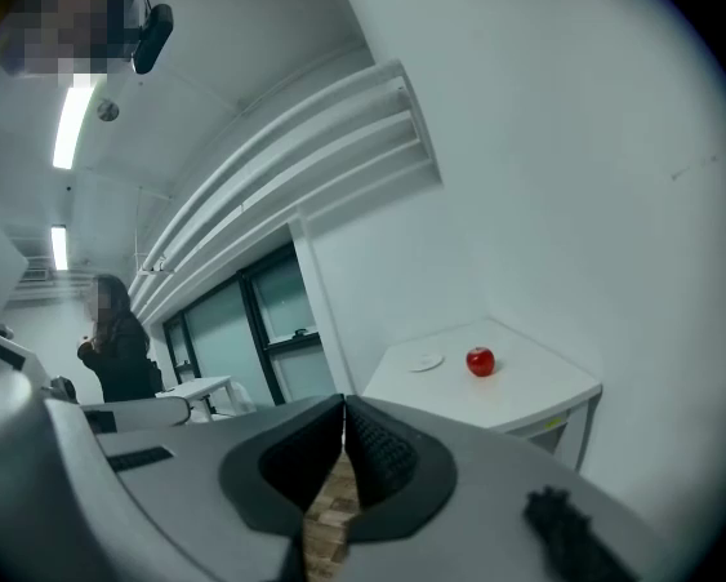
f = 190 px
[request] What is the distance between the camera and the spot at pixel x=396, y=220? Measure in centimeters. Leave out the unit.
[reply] 115.4
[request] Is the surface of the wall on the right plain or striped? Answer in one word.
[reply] Plain
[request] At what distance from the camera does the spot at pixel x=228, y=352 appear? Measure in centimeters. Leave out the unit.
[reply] 201.9
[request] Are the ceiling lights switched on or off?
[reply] Switched on
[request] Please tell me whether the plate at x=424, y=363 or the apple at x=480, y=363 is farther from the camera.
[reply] plate
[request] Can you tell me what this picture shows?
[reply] A robot gripper's view of a white room, with a small white table in the corner holding a red apple and a white plate, and a person with long dark hair standing in the background.
